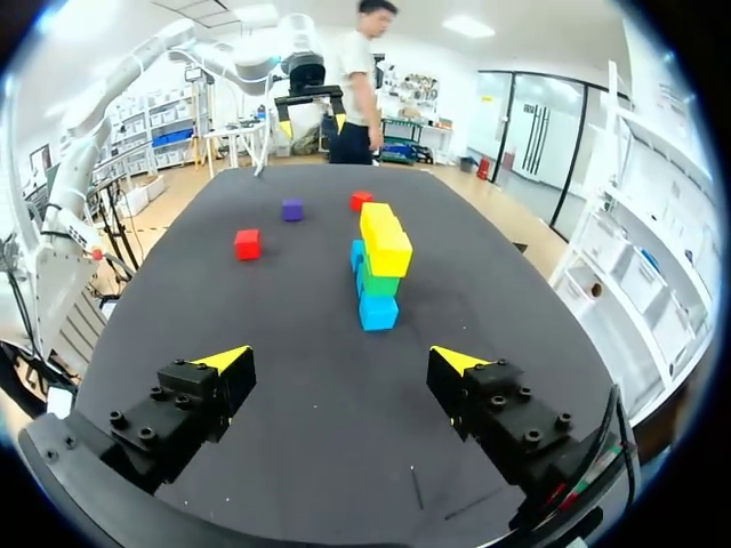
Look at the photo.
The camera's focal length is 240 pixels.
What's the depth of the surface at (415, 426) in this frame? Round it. Approximately 16 centimetres
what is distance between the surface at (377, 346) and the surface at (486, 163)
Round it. Approximately 483 centimetres
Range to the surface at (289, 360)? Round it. Approximately 20 centimetres
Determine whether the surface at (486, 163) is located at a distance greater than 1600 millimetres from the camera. Yes
